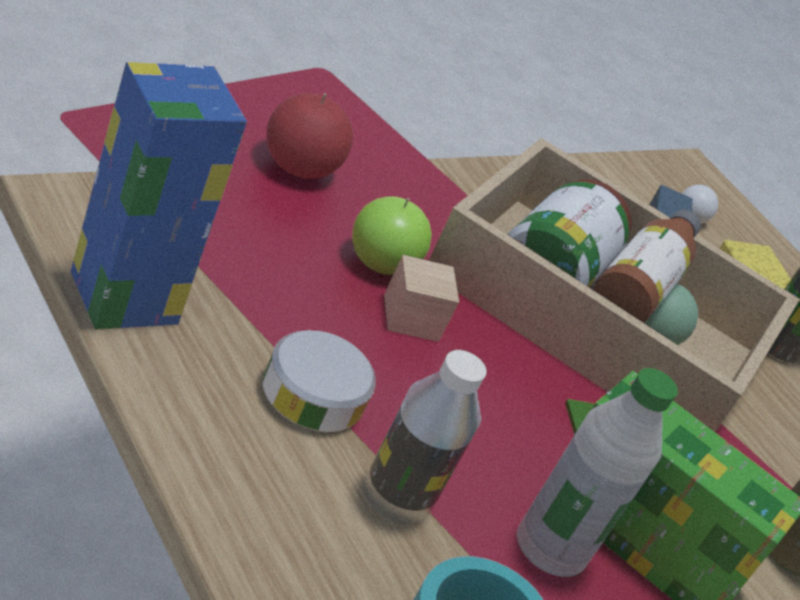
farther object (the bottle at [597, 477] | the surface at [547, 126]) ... the surface at [547, 126]
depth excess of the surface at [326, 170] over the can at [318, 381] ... 0.8 feet
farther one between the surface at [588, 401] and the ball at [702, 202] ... the ball at [702, 202]
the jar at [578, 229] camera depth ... 4.0 feet
